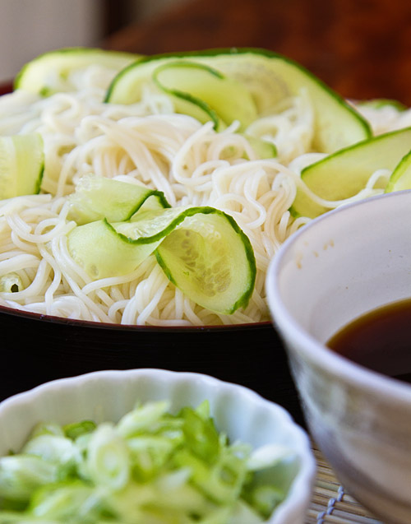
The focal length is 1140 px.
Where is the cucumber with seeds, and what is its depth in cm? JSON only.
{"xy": [260, 85], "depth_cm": 46.6}
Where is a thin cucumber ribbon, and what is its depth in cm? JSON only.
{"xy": [165, 235], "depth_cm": 35.2}
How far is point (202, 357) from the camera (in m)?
0.333
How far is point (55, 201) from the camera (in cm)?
39.5
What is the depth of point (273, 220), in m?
0.386
